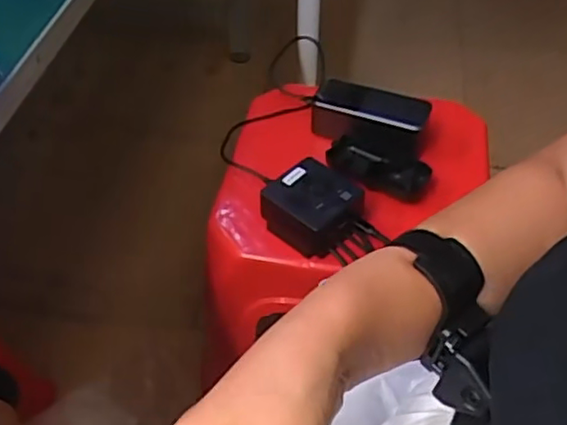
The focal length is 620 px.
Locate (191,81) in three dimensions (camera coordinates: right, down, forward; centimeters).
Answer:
(-21.1, -30.1, 144.0)

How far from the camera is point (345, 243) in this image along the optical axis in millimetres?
607

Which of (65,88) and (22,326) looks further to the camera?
(65,88)

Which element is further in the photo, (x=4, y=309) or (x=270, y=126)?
(x=4, y=309)

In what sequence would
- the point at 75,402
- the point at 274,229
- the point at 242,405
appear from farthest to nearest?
the point at 75,402
the point at 274,229
the point at 242,405

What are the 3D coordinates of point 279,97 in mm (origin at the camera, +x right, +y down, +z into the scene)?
(-4, -135, 729)

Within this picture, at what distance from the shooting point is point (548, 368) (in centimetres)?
25.6

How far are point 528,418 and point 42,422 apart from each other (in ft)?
2.586

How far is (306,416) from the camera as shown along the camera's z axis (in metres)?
0.270

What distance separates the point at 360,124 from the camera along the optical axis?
0.670 m

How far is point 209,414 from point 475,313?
15.9cm

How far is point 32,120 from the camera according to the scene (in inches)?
51.26

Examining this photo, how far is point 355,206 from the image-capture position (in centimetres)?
59.9

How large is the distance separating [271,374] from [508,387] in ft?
0.343

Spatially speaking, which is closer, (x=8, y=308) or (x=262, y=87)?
(x=8, y=308)

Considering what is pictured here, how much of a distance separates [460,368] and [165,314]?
873 mm

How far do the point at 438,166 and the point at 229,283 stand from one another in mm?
254

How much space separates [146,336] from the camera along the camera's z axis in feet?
3.630

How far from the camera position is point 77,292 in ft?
3.716

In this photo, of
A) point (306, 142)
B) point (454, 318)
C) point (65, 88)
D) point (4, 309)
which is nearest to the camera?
point (454, 318)

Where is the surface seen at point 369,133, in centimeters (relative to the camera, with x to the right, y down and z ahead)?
(9.3, -8.6, 67.1)

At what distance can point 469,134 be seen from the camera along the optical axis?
27.18 inches

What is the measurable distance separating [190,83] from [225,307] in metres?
0.883
